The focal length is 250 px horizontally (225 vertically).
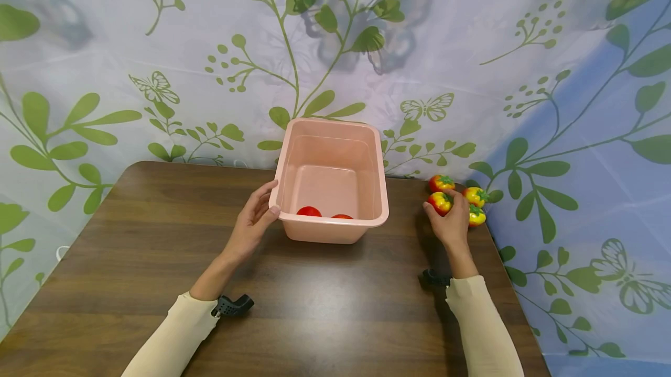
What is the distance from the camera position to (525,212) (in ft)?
1.893

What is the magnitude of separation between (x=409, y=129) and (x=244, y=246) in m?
0.495

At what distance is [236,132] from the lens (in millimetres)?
602

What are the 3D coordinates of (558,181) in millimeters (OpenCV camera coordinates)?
(463, -18, 502)

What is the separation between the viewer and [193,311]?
38.5 centimetres

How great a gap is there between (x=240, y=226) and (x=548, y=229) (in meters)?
0.618

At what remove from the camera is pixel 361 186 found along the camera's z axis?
0.713 metres

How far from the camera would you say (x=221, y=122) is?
1.894ft

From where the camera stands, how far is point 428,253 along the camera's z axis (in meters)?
0.619

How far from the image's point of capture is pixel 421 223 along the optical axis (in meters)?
0.669

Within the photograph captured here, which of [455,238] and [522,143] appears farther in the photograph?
[522,143]

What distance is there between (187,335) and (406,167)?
66.6 cm

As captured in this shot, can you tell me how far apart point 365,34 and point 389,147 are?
0.309 metres

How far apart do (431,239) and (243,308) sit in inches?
18.72

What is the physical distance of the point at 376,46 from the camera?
1.531 feet

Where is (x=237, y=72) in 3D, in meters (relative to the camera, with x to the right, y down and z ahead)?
(-0.179, -0.248, 0.469)

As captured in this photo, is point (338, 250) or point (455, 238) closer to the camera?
point (455, 238)

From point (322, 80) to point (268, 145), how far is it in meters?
0.242

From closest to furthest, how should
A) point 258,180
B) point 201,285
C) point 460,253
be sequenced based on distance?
point 201,285 → point 460,253 → point 258,180

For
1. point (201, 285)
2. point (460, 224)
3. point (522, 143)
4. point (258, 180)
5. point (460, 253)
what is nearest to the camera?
point (201, 285)

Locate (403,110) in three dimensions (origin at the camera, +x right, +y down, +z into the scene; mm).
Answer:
(169, -206, 577)

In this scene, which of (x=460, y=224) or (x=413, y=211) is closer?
(x=460, y=224)

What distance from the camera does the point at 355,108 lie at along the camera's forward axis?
0.611m
